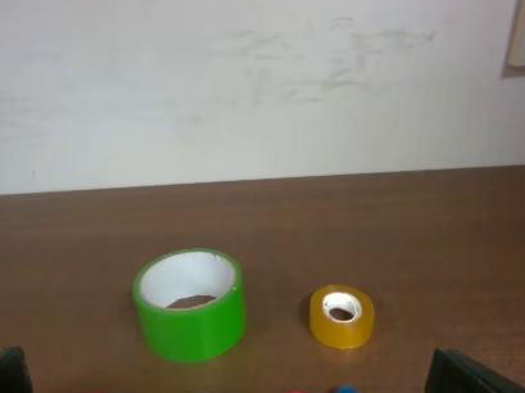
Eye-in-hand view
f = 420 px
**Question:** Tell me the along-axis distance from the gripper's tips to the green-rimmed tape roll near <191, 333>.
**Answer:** Around 0.177 meters

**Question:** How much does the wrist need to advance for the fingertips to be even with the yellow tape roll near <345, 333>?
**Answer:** Around 0.185 meters

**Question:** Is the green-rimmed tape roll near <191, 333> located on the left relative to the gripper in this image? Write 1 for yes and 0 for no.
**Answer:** 1

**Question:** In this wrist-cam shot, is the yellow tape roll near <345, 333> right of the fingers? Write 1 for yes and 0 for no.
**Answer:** 1

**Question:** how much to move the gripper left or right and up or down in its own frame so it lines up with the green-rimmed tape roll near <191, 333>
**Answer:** 0.032 meters to the left, 0.139 meters down

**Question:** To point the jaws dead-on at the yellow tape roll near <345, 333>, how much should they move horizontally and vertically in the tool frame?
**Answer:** 0.087 meters to the right, 0.146 meters down

